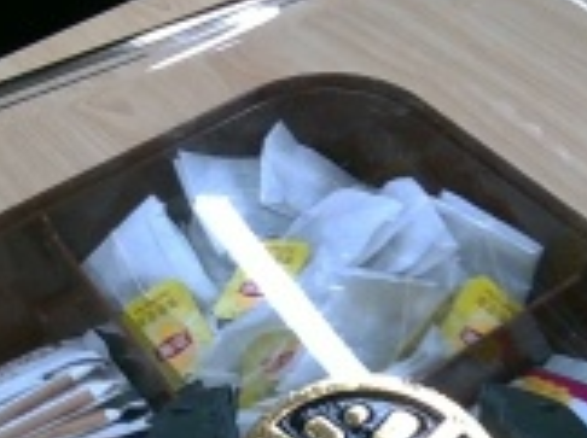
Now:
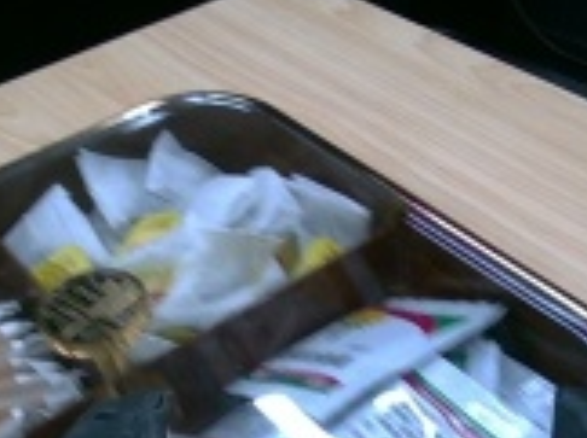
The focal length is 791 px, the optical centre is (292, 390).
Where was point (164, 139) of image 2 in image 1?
[276, 130]
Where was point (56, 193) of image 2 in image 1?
[149, 207]
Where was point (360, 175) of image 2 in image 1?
[534, 203]
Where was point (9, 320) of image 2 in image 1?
[98, 376]
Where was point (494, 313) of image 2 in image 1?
out of view
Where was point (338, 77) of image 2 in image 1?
[463, 30]
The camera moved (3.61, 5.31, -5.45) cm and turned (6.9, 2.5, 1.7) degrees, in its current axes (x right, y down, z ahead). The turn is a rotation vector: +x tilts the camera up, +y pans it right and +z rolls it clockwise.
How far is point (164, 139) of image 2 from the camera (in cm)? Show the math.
Same point in image 1: (276, 130)
Lens distortion: small
With the camera's turn undone = (276, 130) rotated by (-6.9, -2.5, -1.7) degrees = (236, 233)
Parallax in y = 233 - 139 = 94 px
Pixels from centre = 233 - 390 = -157 px
Depth = (focal length * move down - pixels from centre * move ahead) / parallax = (791 * 5.31 - (-157) * (-5.45)) / 94 = (4200.21 - 855.65) / 94 = 3344.56 / 94 = 35.6 cm
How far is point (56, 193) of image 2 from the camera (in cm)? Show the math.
Same point in image 1: (149, 207)
Lens distortion: small
With the camera's turn undone = (149, 207) rotated by (-6.9, -2.5, -1.7) degrees = (112, 309)
Parallax in y = 309 - 193 = 116 px
Pixels from centre = 309 - 390 = -81 px
Depth = (focal length * move down - pixels from centre * move ahead) / parallax = (791 * 5.31 - (-81) * (-5.45)) / 116 = (4200.21 - 441.45) / 116 = 3758.76 / 116 = 32.4 cm
